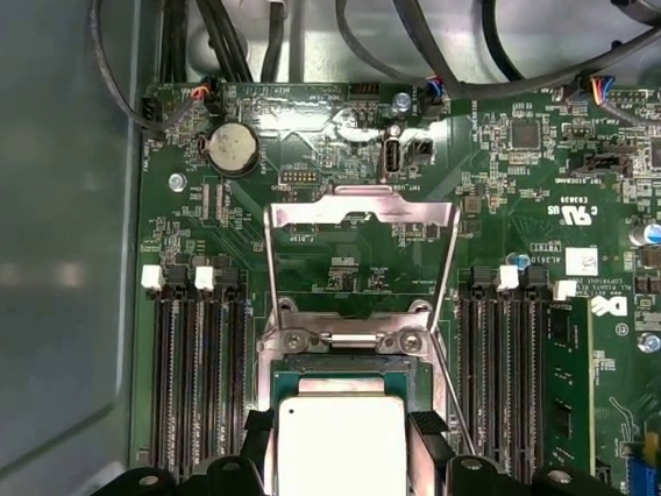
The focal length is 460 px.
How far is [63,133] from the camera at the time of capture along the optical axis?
0.139 meters

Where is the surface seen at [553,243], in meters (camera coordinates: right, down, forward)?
(0.092, -0.002, 0.193)

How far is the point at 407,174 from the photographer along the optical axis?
7.64 inches

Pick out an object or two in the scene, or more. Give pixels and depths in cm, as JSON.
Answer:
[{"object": "grey case wall", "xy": [36, 255], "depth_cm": 12.7}]

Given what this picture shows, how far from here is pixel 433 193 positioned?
194mm

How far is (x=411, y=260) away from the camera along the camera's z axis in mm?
192

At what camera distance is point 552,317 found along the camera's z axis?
179 millimetres

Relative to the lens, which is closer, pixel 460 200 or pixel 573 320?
pixel 573 320

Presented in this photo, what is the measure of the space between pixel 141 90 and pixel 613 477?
0.251 m

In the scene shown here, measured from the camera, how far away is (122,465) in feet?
0.600

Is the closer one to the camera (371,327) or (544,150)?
(371,327)

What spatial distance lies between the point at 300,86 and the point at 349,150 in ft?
0.115

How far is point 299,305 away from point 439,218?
72 millimetres

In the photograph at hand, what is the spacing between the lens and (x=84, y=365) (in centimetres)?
15.4

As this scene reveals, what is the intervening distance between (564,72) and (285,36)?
12.2 cm

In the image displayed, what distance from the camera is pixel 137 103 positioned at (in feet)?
0.621

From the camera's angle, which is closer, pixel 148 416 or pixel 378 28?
pixel 148 416

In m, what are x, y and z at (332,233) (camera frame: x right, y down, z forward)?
(0.001, -0.006, 0.192)
